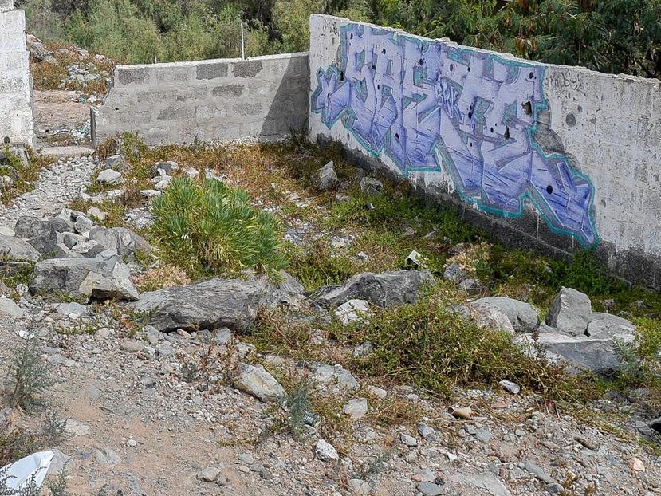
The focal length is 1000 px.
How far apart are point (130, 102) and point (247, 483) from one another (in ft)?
26.5

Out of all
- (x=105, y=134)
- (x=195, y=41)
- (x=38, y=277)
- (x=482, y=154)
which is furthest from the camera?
(x=195, y=41)

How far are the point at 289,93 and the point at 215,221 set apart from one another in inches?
186

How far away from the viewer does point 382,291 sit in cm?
798

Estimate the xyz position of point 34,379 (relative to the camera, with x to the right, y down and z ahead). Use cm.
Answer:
(-167, 75, 553)

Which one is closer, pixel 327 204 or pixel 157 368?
pixel 157 368

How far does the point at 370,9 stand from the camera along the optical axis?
18017mm

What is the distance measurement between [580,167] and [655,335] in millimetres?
1936

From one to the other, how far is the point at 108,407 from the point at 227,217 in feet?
12.0

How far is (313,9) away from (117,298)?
37.5 ft

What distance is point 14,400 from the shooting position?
18.0 feet

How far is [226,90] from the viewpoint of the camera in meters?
13.1

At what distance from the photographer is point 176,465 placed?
537cm

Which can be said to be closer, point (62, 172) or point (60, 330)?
point (60, 330)

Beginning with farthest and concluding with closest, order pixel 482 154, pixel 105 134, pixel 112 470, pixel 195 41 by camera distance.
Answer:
pixel 195 41 → pixel 105 134 → pixel 482 154 → pixel 112 470

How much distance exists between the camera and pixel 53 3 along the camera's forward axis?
2225cm

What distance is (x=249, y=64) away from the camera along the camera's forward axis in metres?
13.2

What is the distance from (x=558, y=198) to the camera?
9299mm

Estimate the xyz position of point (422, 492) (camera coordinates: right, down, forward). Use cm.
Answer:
(46, 127, 550)

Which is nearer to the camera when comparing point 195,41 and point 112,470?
point 112,470

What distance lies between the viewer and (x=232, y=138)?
13341mm

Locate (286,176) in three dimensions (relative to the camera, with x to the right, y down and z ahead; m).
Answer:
(-0.54, -0.87, 12.24)

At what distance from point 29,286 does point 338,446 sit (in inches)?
118
